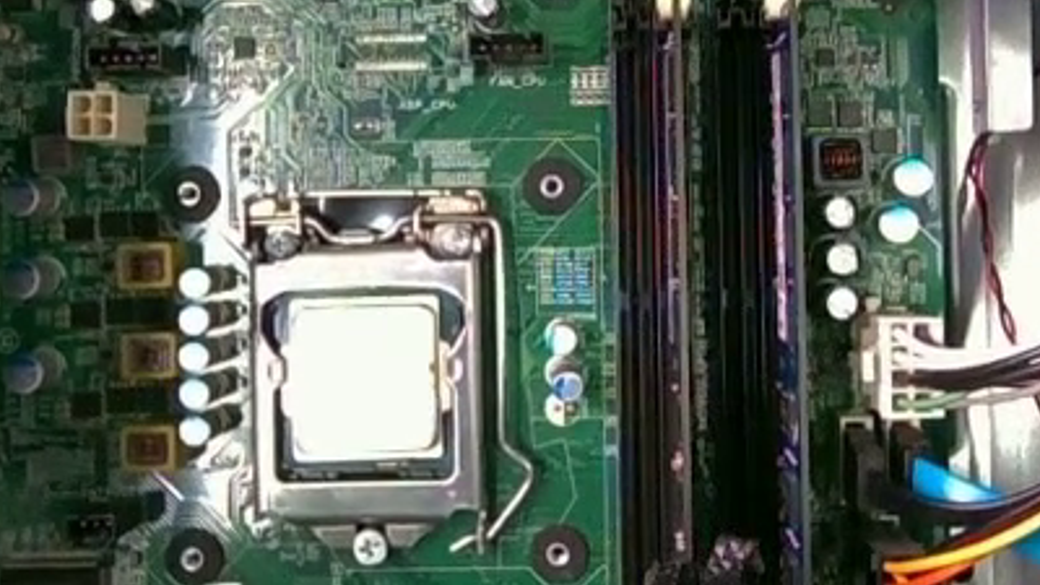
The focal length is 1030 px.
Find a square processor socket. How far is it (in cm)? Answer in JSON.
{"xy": [362, 352], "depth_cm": 20.7}
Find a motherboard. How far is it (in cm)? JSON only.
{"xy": [292, 326], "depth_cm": 20.8}
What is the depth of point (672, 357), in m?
0.206
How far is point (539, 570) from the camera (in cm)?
21.0
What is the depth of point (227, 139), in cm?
21.4
